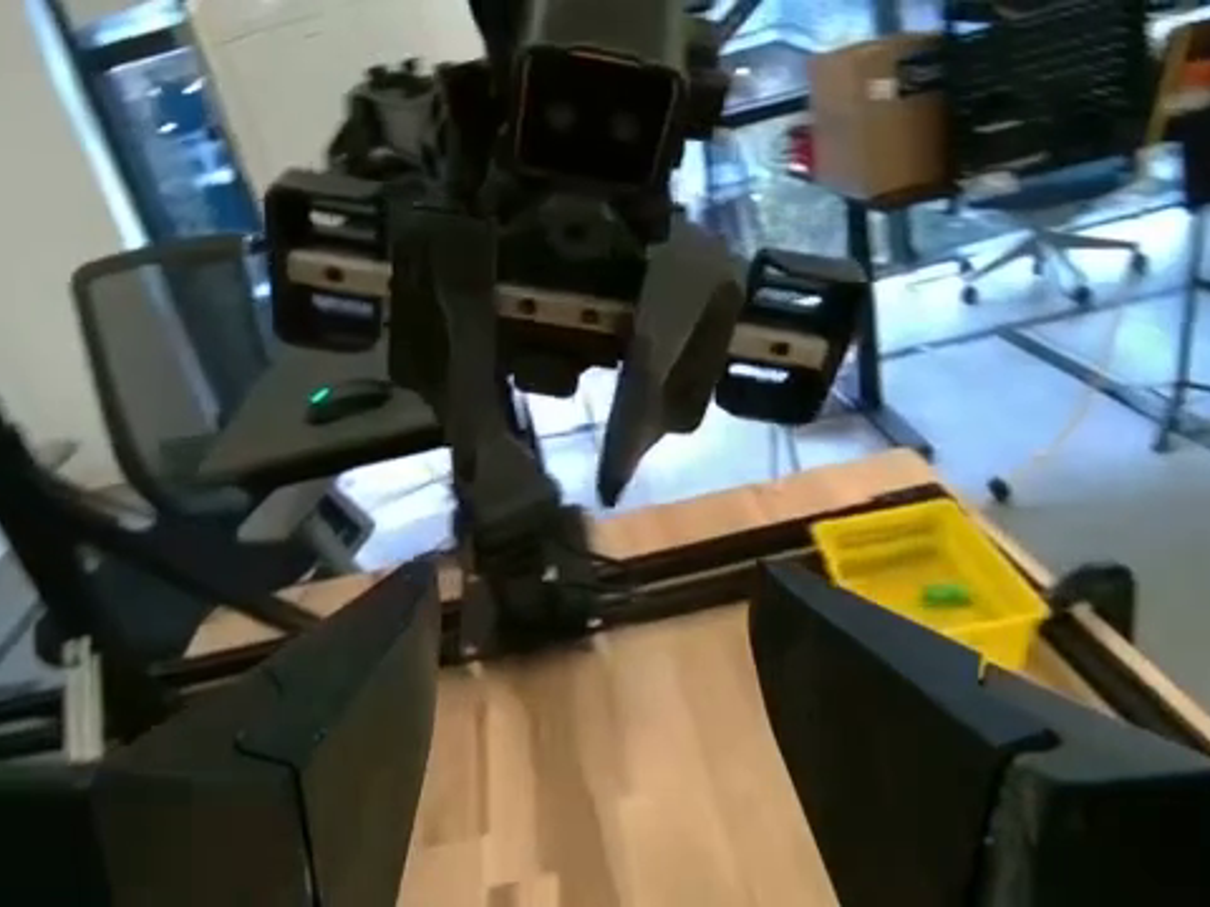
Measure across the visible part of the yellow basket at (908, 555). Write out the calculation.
True size ~ 16.1 cm
Opposite edges: (844, 517), (1043, 617)
Size in pixels = sqrt((1043 - 844)**2 + (617 - 517)**2) = 223 px
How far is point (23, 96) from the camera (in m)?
3.059
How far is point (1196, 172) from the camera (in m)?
2.767
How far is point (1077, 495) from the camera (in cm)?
205.7
